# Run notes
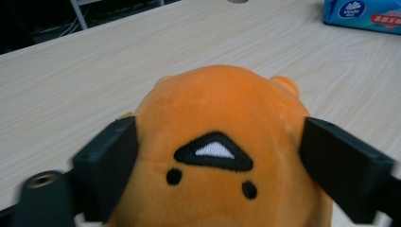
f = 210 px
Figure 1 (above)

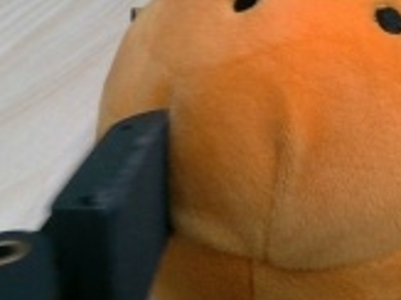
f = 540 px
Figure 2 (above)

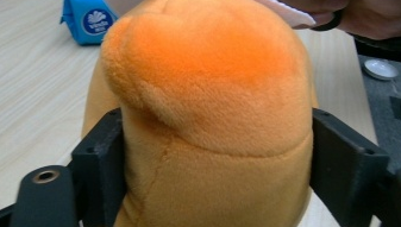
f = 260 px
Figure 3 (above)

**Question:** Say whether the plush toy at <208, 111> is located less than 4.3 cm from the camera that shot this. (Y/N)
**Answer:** N

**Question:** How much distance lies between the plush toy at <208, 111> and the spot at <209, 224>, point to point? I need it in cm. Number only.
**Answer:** 3

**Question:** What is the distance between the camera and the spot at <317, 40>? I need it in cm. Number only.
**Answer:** 34

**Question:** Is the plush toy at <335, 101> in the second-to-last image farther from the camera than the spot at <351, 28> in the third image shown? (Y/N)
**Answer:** N

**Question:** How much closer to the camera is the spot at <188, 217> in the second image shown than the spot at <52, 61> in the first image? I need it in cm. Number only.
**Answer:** 22

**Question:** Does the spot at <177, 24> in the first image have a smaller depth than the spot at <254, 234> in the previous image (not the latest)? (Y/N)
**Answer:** N

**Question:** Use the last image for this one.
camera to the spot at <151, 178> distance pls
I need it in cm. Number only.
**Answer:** 7

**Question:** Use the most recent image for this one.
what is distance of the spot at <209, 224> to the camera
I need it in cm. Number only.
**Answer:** 7

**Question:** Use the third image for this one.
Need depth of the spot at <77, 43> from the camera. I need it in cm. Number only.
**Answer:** 30

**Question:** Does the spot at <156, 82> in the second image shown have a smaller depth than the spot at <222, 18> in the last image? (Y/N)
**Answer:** N

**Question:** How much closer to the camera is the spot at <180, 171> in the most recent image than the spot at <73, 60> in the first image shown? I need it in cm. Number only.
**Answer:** 24

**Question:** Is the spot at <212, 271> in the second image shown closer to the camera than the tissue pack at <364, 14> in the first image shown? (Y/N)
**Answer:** Y

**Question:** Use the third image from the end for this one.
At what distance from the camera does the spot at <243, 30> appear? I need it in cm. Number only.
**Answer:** 36

